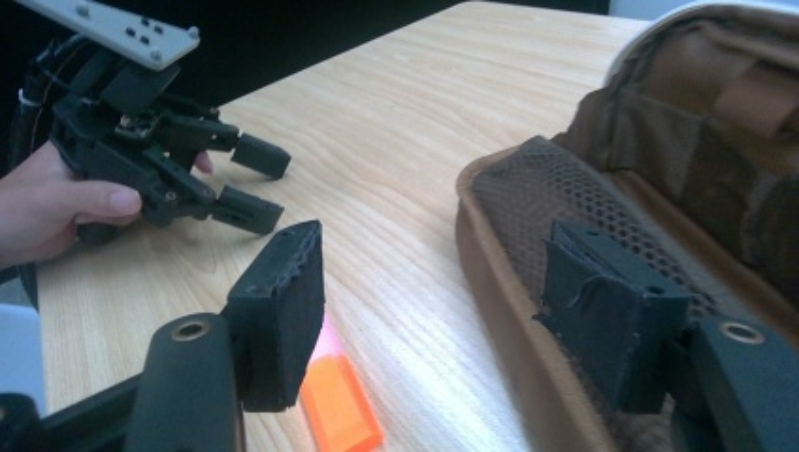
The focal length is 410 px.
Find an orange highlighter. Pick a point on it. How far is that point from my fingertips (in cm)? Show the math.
Where the fingertips would meet: pixel (430, 257), depth ≈ 11.2 cm
Orange highlighter: pixel (345, 426), depth ≈ 15.9 cm
Ahead = object depth - fingertip depth = 15.9 - 11.2 = 4.7 cm
Right of the fingertips ≈ -2.9 cm
Down from the fingertips ≈ 7.0 cm
Straight-line distance = sqrt(ahead^2 + right^2 + down^2) = sqrt(4.7^2 + (-2.9)^2 + 7.0^2) = 8.9 cm
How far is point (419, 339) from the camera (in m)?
0.20
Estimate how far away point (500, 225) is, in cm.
18.7
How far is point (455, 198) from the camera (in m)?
0.27
